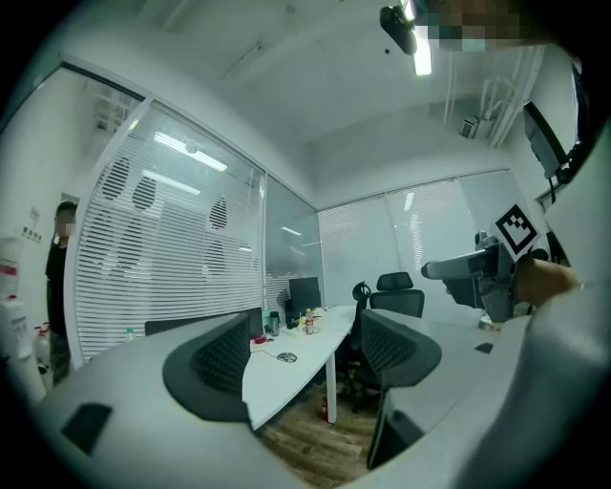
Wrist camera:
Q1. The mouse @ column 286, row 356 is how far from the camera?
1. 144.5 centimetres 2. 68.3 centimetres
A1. 2.

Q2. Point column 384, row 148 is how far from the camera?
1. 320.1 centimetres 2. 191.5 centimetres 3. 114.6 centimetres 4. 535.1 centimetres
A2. 2.

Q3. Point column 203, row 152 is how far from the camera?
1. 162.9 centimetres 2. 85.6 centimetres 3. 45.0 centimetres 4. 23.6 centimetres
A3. 2.

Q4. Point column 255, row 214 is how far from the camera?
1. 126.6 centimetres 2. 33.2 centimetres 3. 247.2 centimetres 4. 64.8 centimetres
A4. 1.

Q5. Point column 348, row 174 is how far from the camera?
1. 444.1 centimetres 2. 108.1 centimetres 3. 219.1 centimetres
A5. 3.

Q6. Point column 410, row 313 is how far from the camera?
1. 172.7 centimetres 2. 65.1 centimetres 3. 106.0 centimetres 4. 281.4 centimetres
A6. 3.

